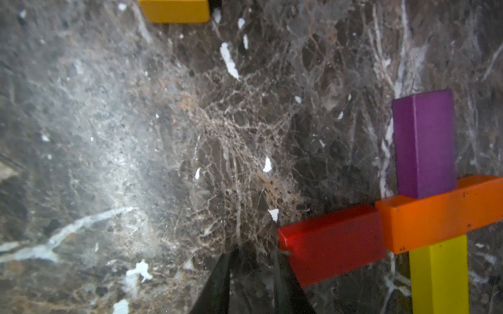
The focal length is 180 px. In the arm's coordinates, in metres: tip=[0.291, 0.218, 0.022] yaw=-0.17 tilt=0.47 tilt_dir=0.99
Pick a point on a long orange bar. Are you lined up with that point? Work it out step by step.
Long orange bar: pixel (440, 215)
Where the gripper would land: (246, 250)
Offset right in the image: about 0.123 m
Offset up in the image: about 0.019 m
Image right, in the arm's axes = (cos(yaw), sin(yaw)) = (cos(-0.17), sin(-0.17)) = (0.986, -0.169)
Image up, in the arm's axes = (-sin(yaw), cos(yaw)) = (0.169, 0.986)
Move = offset right * image right + offset up * image up = 0.123 * (0.986, -0.169) + 0.019 * (0.169, 0.986) = (0.124, -0.002) m
New position = tip + move = (0.291, 0.218) + (0.124, -0.002) = (0.415, 0.216) m
Distance to move = sqrt(0.124^2 + (-0.002)^2) = 0.124 m
Lined up (within 0.02 m)? 0.124 >= 0.02, so no
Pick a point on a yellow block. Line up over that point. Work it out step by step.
Yellow block: pixel (438, 274)
Where the gripper would land: (246, 250)
Offset right in the image: about 0.125 m
Offset up in the image: about -0.018 m
Image right, in the arm's axes = (cos(yaw), sin(yaw)) = (cos(-0.17), sin(-0.17)) = (0.986, -0.169)
Image up, in the arm's axes = (-sin(yaw), cos(yaw)) = (0.169, 0.986)
Move = offset right * image right + offset up * image up = 0.125 * (0.986, -0.169) + (-0.018) * (0.169, 0.986) = (0.120, -0.039) m
New position = tip + move = (0.291, 0.218) + (0.120, -0.039) = (0.411, 0.179) m
Distance to move = sqrt(0.120^2 + (-0.039)^2) = 0.126 m
Already lined up (within 0.02 m)? 0.126 >= 0.02, so no
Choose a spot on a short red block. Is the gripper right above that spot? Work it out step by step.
Short red block: pixel (330, 245)
Where the gripper would land: (246, 250)
Offset right in the image: about 0.046 m
Offset up in the image: about 0.007 m
Image right, in the arm's axes = (cos(yaw), sin(yaw)) = (cos(-0.17), sin(-0.17)) = (0.986, -0.169)
Image up, in the arm's axes = (-sin(yaw), cos(yaw)) = (0.169, 0.986)
Move = offset right * image right + offset up * image up = 0.046 * (0.986, -0.169) + 0.007 * (0.169, 0.986) = (0.047, -0.001) m
New position = tip + move = (0.291, 0.218) + (0.047, -0.001) = (0.338, 0.217) m
Distance to move = sqrt(0.047^2 + (-0.001)^2) = 0.047 m
Lined up (within 0.02 m)? 0.047 >= 0.02, so no
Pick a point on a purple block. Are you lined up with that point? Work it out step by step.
Purple block: pixel (425, 144)
Where the gripper would land: (246, 250)
Offset right in the image: about 0.106 m
Offset up in the image: about 0.061 m
Image right, in the arm's axes = (cos(yaw), sin(yaw)) = (cos(-0.17), sin(-0.17)) = (0.986, -0.169)
Image up, in the arm's axes = (-sin(yaw), cos(yaw)) = (0.169, 0.986)
Move = offset right * image right + offset up * image up = 0.106 * (0.986, -0.169) + 0.061 * (0.169, 0.986) = (0.115, 0.042) m
New position = tip + move = (0.291, 0.218) + (0.115, 0.042) = (0.406, 0.260) m
Distance to move = sqrt(0.115^2 + 0.042^2) = 0.122 m
Lined up (within 0.02 m)? 0.122 >= 0.02, so no
